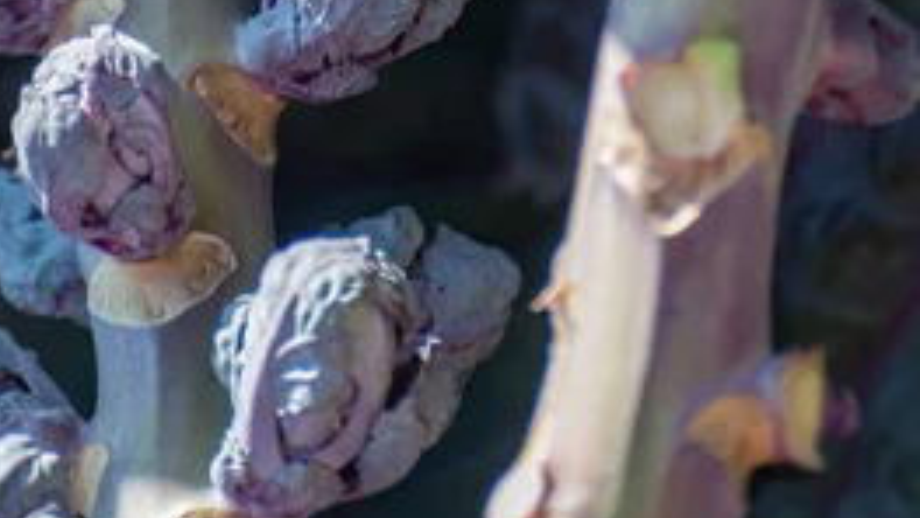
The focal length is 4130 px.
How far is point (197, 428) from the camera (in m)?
0.524
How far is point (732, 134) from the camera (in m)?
0.464
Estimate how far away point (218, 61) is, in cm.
53.3
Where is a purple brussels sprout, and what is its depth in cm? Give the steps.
Pixel: (351, 365)
Endpoints: (218, 495), (473, 243)
Span in pixels = sqrt((473 - 218)**2 + (495 - 243)**2) = 359 px
Actual span ~ 4.3 cm
Distance from the camera = focal length * actual span / span in pixels = 4130 * 4.3 / 359 = 49.5 cm
